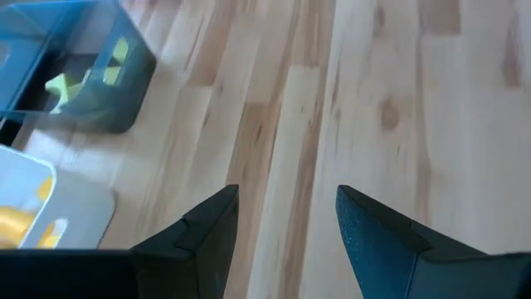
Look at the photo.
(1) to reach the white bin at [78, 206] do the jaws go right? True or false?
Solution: False.
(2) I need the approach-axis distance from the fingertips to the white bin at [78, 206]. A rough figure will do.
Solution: Close to 12 cm.
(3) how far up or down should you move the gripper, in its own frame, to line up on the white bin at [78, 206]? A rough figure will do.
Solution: Move the gripper 7 cm down.
